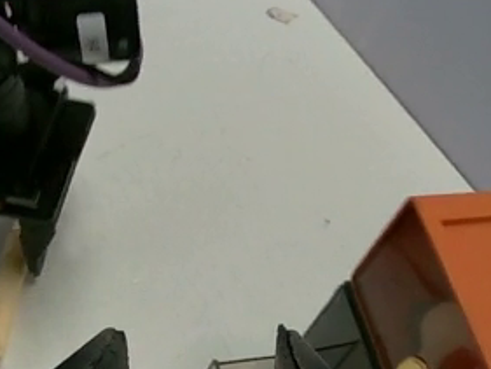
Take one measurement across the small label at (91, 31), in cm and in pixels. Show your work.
Real size ≈ 2.5 cm
Edges: (89, 12), (96, 64)
Apparent size = √((96 - 89)² + (64 - 12)²) = 52 px
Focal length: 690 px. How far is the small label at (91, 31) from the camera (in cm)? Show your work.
Distance from the camera = focal length · real size / apparent size = 690 · 2.5 / 52 = 33.2 cm
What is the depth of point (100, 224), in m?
0.526
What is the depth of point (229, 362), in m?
0.477
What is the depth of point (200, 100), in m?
0.625
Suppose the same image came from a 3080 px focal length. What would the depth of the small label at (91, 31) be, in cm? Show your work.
Distance from the camera = focal length · real size / apparent size = 3080 · 2.5 / 52 = 148.1 cm
